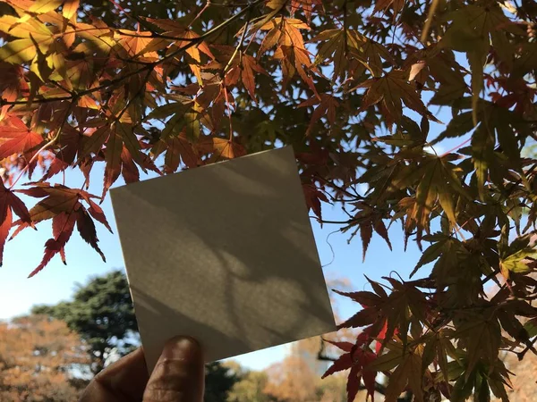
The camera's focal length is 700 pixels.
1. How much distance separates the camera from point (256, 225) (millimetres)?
362 millimetres
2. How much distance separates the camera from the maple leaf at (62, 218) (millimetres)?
396 millimetres
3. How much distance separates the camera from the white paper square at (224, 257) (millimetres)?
360 millimetres
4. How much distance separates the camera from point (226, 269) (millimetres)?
360 millimetres
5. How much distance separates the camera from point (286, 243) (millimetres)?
360 millimetres
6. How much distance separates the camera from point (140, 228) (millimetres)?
362 millimetres
